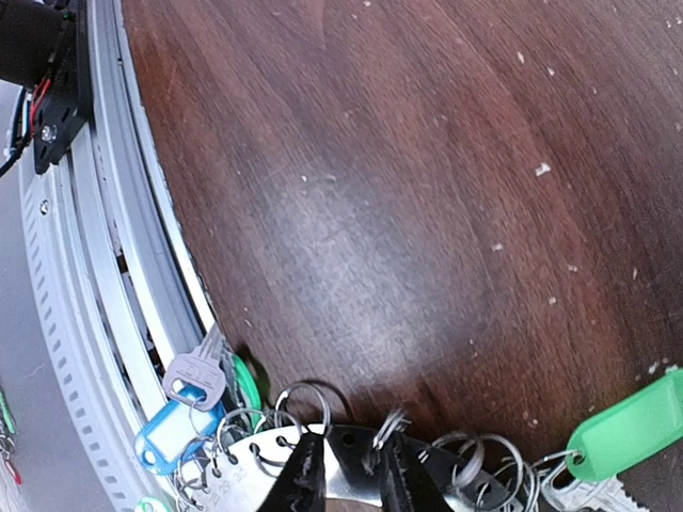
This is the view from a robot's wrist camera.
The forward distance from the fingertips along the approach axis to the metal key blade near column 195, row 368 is 3.4 centimeters.
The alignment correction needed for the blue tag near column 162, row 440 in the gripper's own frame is 7.6 centimeters left and 3.0 centimeters down.
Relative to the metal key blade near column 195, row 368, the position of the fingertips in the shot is lower.
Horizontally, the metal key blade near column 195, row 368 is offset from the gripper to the left.
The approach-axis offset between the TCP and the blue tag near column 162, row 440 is 1.8 centimeters.
